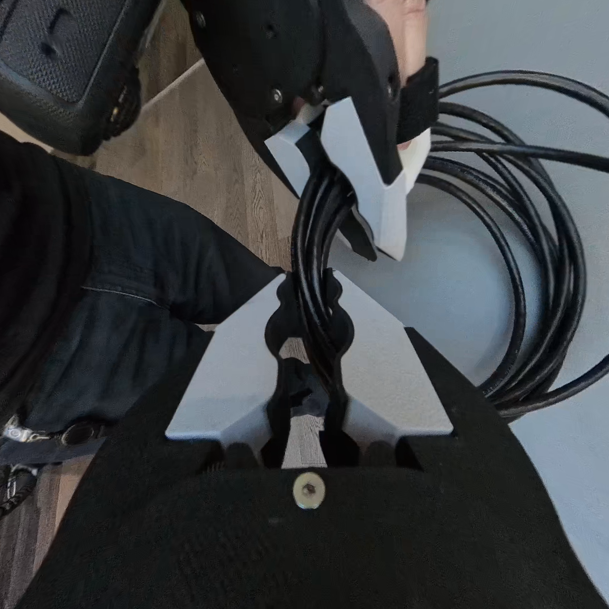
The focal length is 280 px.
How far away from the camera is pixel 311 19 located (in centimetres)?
8.9

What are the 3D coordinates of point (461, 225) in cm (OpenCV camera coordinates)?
(12.3, -6.1, 20.8)

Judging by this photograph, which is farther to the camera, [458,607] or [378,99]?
[378,99]

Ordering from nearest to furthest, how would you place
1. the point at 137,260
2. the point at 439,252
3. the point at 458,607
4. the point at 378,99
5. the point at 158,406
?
the point at 458,607 < the point at 158,406 < the point at 378,99 < the point at 439,252 < the point at 137,260

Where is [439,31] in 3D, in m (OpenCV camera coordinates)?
(0.125, -0.250, 0.243)

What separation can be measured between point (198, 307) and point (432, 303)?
1.181ft

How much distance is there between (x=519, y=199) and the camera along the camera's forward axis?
0.580ft

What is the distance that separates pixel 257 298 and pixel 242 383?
42mm

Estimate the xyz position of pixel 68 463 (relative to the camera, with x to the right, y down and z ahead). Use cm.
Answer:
(-138.1, 93.6, 169.9)

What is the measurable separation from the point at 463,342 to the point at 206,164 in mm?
1784

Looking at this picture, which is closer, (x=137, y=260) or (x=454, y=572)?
(x=454, y=572)

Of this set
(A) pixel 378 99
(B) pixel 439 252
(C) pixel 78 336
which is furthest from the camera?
(C) pixel 78 336

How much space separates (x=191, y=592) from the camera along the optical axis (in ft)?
0.134

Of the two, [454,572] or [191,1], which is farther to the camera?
[191,1]

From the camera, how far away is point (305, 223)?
139 millimetres

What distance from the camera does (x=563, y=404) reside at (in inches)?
6.43

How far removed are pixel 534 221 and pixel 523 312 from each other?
0.060 metres

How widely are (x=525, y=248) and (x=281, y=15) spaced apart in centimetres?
19.7

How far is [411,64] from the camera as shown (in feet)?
0.366

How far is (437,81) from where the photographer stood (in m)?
0.116

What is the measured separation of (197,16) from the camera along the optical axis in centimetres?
11.5

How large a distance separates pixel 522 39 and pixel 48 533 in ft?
8.783

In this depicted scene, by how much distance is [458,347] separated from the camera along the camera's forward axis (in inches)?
7.71
